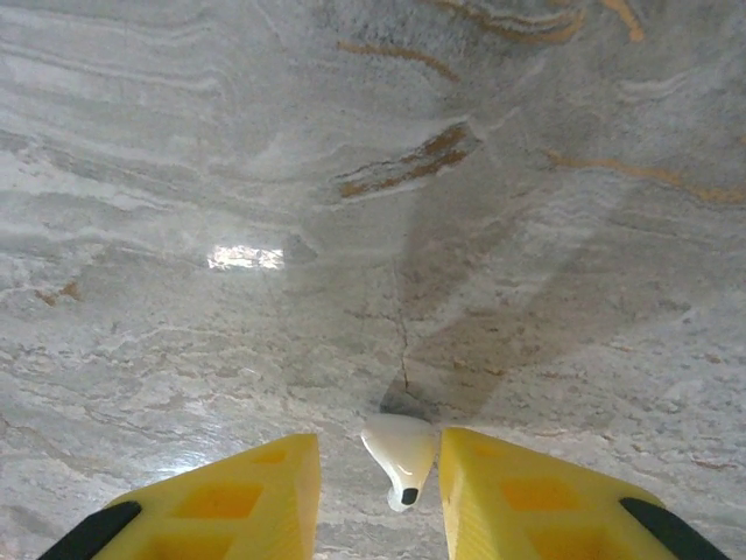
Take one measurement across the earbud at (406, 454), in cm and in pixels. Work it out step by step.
Real span ~ 1.9 cm
Opposite edges: (389, 414), (421, 490)
Span in the image = sqrt((421 - 389)**2 + (490 - 414)**2) = 82 px
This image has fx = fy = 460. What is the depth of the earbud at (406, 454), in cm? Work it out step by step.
Depth = focal length * real span / span in the image = 460 * 1.9 / 82 = 10.7 cm
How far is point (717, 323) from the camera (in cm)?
8.1
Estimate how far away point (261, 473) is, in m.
0.073
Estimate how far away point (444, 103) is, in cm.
6.9
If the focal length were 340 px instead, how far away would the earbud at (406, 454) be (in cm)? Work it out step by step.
Depth = focal length * real span / span in the image = 340 * 1.9 / 82 = 7.9 cm
